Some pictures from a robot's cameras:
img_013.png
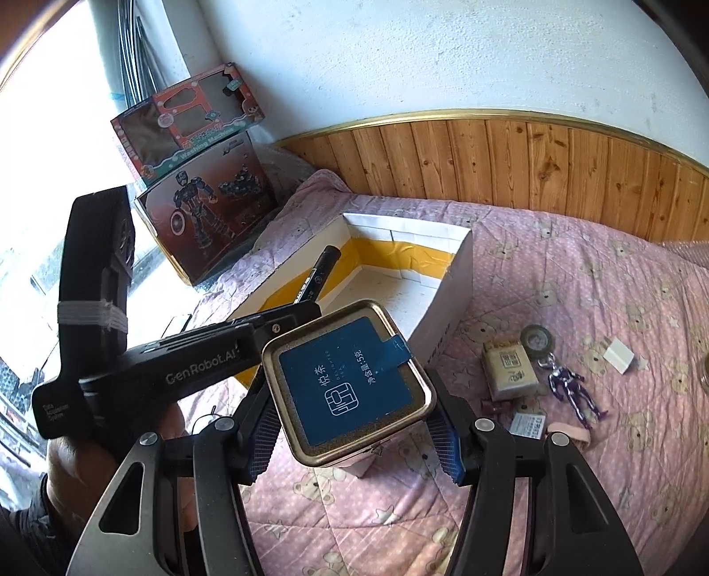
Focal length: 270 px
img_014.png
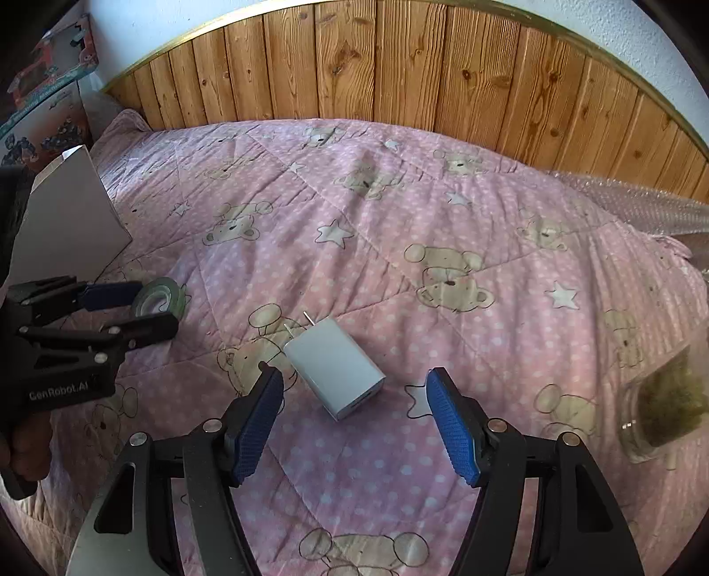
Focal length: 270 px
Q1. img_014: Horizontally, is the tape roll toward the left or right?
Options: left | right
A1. left

